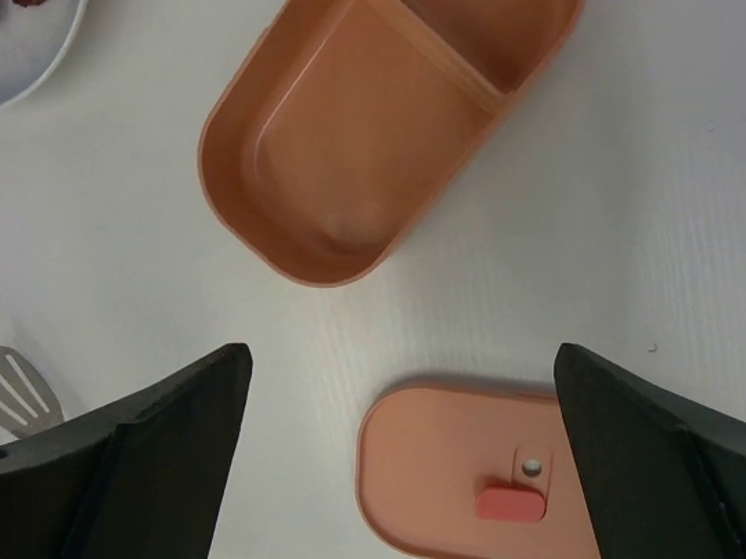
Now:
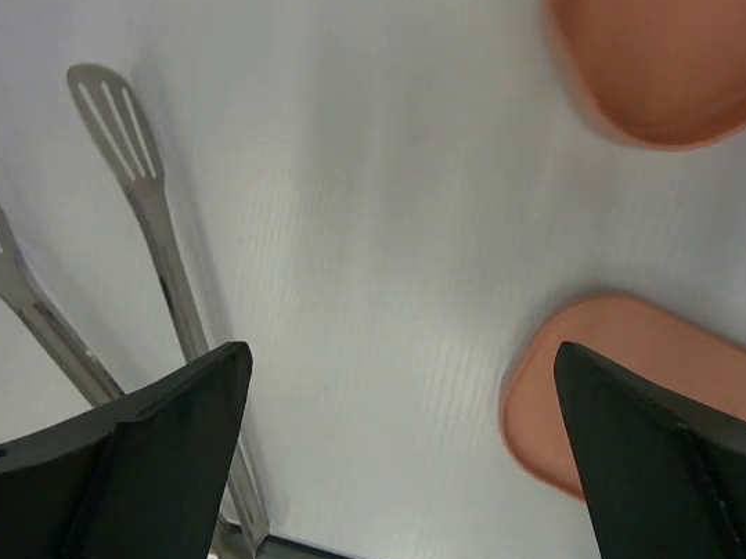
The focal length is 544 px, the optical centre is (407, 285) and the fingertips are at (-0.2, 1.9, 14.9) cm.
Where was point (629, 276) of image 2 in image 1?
[415, 363]
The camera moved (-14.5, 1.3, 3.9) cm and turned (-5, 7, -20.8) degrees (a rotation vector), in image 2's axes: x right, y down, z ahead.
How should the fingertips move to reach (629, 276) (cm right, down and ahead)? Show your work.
Same point in image 1: (415, 363)
Lens distortion: small
Corrected for the turn = (415, 363) rotated by (5, -7, 20.8) degrees = (330, 302)
Shift in x = 330 - 629 = -299 px
Pixels from centre = 330 - 407 = -77 px
Depth = (focal length * move right - pixels from centre * move ahead) / shift = (544 * (-14.5) - (-77) * 3.9) / (-299) = (-7888 - (-300.3)) / (-299) = -7587.7 / (-299) = 25.4 cm
Right of the camera = (x - centre x) * depth / focal length = (629 - 407) * 25.4 / 544 = 10.4 cm
Down from the camera = (y - centre y) * depth / focal length = (276 - 285) * 25.4 / 544 = -0.4 cm
Offset = (right, down, depth) - fingertips = (10.4, -0.4, 25.4) - (-0.2, 1.9, 14.9) = (10.6, -2.3, 10.5) cm
Between the fingers? no
